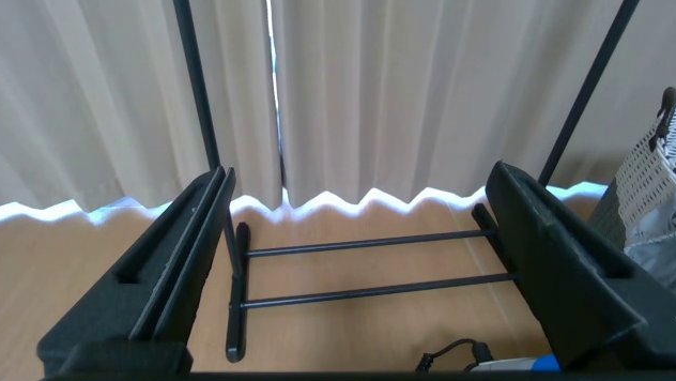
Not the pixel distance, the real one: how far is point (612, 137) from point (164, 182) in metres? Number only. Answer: 1.346
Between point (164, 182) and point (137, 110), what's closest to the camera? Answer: point (137, 110)
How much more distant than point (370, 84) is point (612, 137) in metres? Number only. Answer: 0.165
